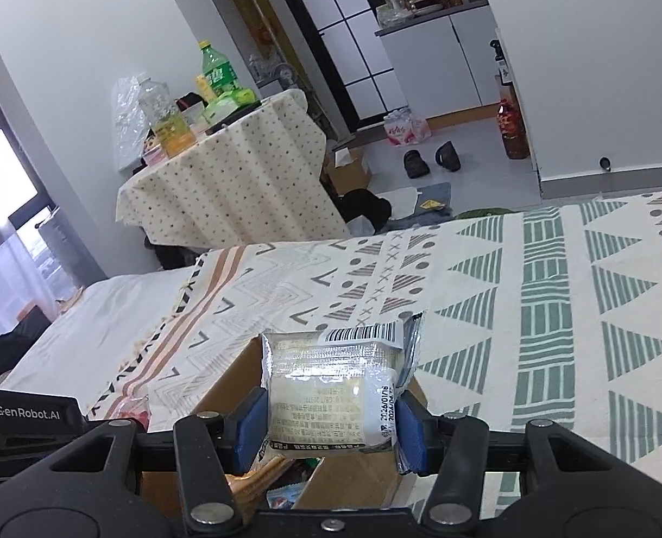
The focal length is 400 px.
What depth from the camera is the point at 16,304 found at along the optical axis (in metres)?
2.180

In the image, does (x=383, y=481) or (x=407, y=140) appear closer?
(x=383, y=481)

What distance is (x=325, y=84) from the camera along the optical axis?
318.0 cm

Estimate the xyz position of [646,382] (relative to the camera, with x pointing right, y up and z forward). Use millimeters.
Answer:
(256, -86, 244)

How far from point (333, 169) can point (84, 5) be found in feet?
5.188

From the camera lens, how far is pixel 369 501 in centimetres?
23.4

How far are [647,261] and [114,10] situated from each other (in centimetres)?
213.0

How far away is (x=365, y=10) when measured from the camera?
2.672 meters

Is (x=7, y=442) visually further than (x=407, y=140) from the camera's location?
No

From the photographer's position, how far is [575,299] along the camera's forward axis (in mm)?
358

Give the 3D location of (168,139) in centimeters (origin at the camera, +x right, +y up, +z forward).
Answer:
(-38.4, 31.2, 87.4)

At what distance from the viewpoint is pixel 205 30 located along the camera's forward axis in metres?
1.555

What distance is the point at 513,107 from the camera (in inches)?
63.73

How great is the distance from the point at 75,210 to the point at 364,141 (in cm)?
214.2

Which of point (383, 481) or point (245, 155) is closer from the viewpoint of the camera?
point (383, 481)

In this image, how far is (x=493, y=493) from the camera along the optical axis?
0.787 ft

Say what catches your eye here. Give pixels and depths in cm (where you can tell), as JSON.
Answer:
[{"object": "cardboard box", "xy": [218, 403]}, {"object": "dotted cloth", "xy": [224, 181], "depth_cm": 89.2}, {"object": "clear white snack pack", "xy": [329, 392]}]

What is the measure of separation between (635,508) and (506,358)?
32.9 centimetres
